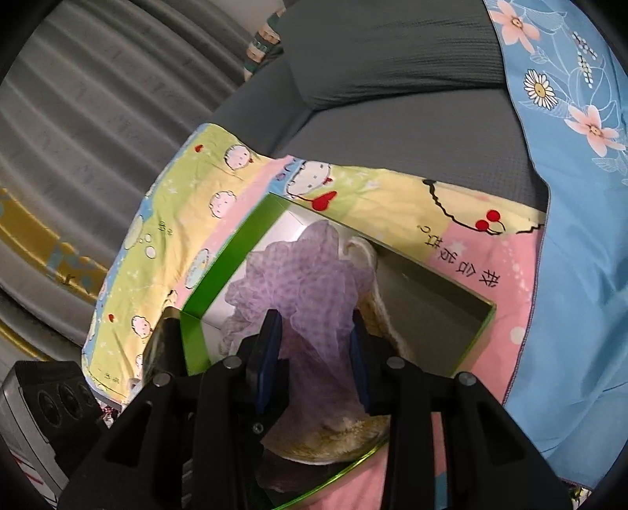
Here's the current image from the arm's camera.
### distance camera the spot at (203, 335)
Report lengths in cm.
27.2

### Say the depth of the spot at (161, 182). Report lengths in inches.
21.1

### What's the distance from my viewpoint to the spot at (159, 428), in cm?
4.1

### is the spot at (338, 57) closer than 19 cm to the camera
No.

